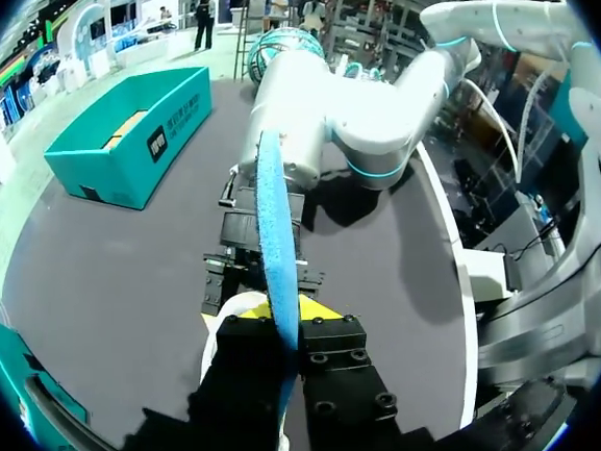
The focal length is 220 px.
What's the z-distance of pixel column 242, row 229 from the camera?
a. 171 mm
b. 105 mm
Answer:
a
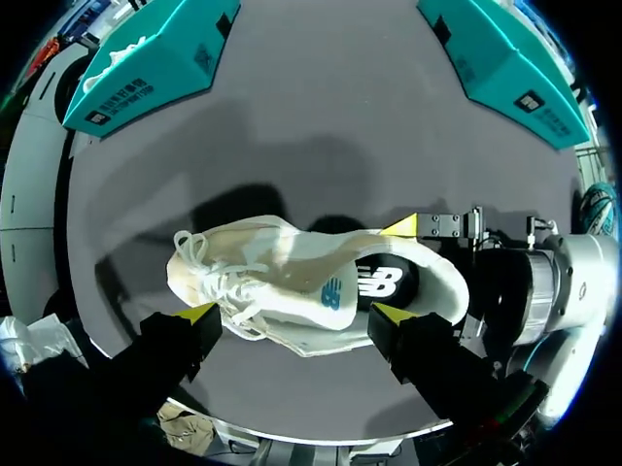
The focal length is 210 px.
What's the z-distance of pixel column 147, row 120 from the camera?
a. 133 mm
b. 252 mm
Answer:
b
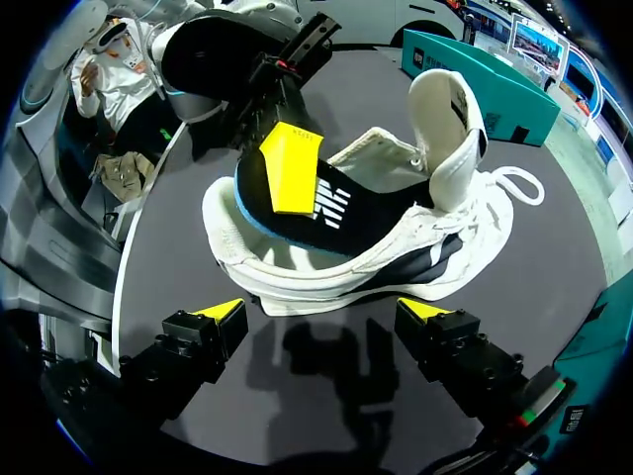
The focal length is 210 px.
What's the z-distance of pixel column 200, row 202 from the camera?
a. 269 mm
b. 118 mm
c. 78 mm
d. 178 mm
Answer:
a
